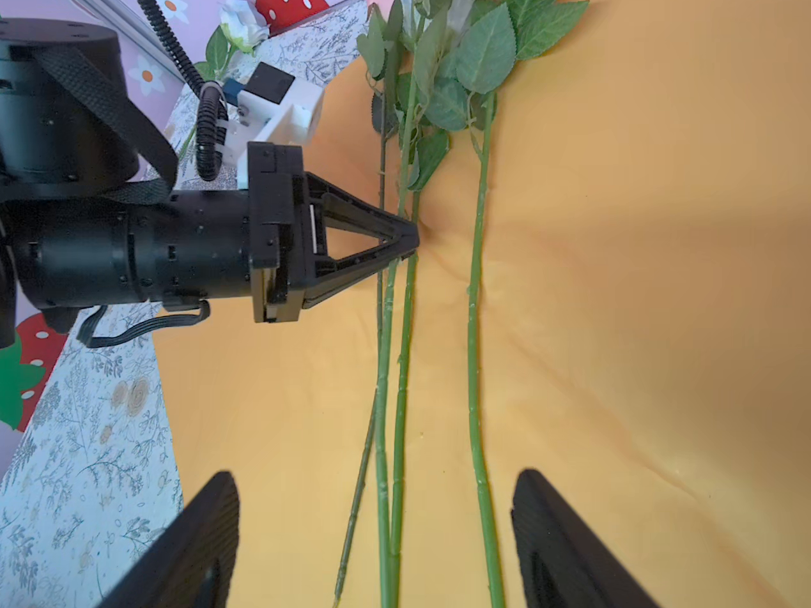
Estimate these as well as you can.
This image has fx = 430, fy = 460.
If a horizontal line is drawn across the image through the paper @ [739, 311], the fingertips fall below it.
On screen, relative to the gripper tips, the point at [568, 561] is lower.
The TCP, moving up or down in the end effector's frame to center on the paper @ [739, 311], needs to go 2.5 cm down.
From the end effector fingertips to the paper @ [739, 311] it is 20.2 cm.
